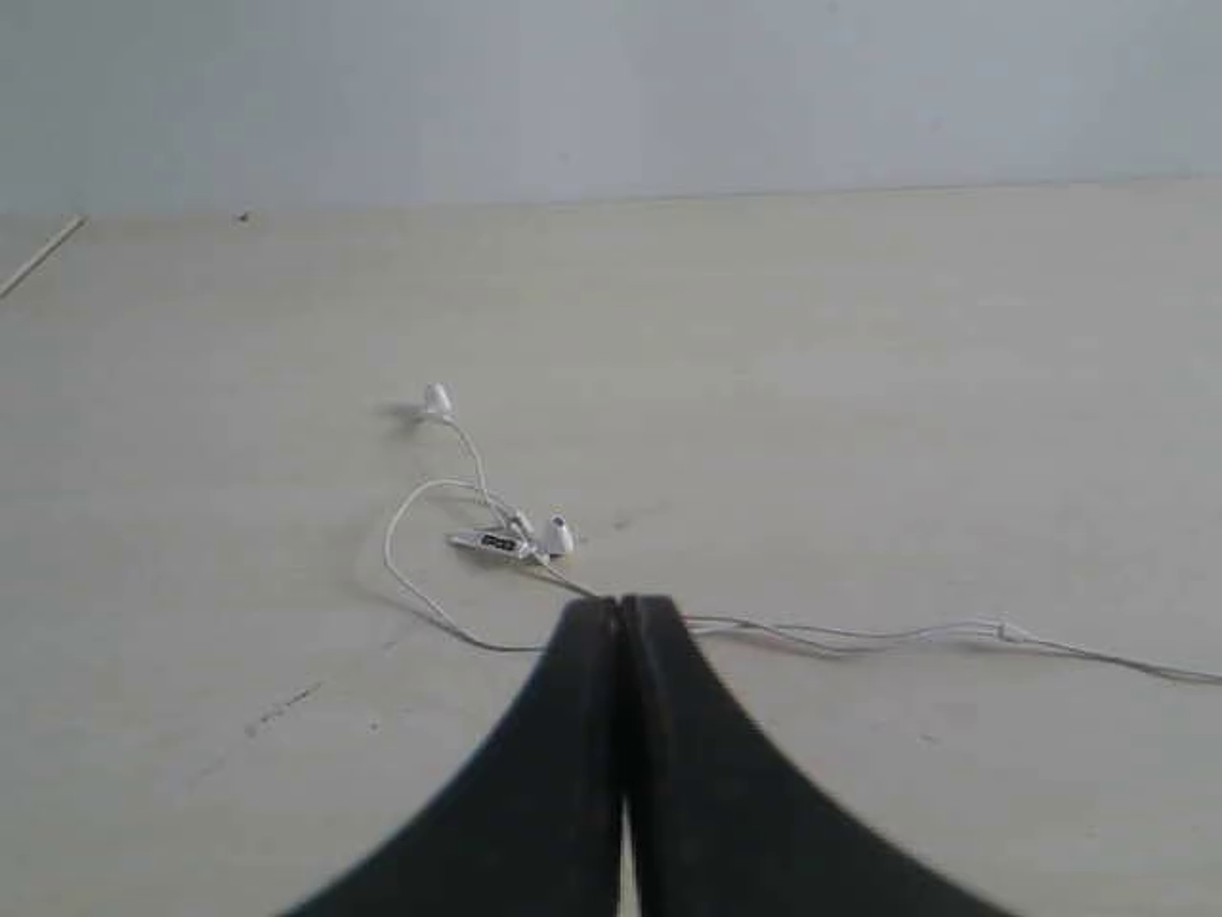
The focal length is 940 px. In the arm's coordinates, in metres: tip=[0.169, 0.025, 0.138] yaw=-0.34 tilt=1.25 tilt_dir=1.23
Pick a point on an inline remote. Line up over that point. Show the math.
Inline remote: at (497, 543)
Spot straight below the gripper: below the picture
Error right in the picture: about -0.047 m
Error up in the picture: about 0.196 m
Picture right, in the arm's axes = (cos(yaw), sin(yaw)) = (cos(-0.34), sin(-0.34)) = (0.943, -0.333)
Picture up, in the arm's axes = (-sin(yaw), cos(yaw)) = (0.333, 0.943)
Move = error right * picture right + error up * picture up = -0.047 * (0.943, -0.333) + 0.196 * (0.333, 0.943) = (0.021, 0.200) m
Target = tip + move = (0.169, 0.025) + (0.021, 0.200) = (0.190, 0.225) m
Distance to move = sqrt(0.021^2 + 0.200^2) = 0.201 m
Lined up to begin with (within 0.02 m)? 0.201 >= 0.02, so no
